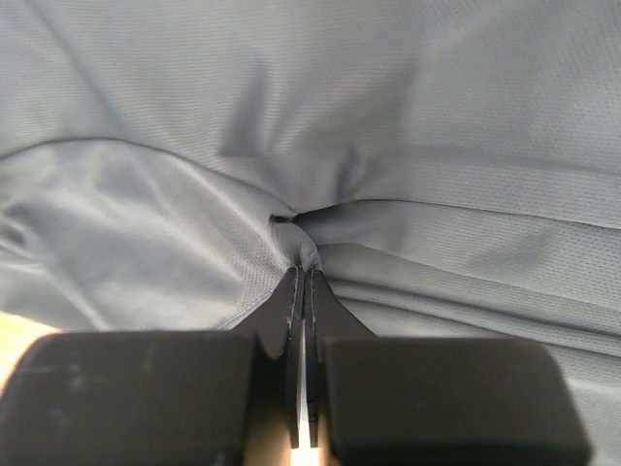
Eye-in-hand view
Distance, the surface at <20, 82> to the surface at <461, 92>? A rough figure will do.
Answer: 18 cm
How far from the camera would you say the surface at <38, 119> is? A rough figure will do.
Answer: 17 cm
Given the surface at <84, 272> and the surface at <461, 92>, return the one farther from the camera.
Answer: the surface at <84, 272>
Which one is more distant from the lens: the surface at <448, 165> or the surface at <373, 302>?
Answer: the surface at <373, 302>
Tell me how far into the scene the surface at <20, 82> sits, measured from the camera. A rough figure will do.
Answer: 17 cm
Estimate the distance that separates the surface at <195, 149> and the surface at <448, 165>. A rough figure will do.
Answer: 10 cm
Tell me the distance between the camera and the surface at <195, 149>. A rough figure will do.
Answer: 15 cm
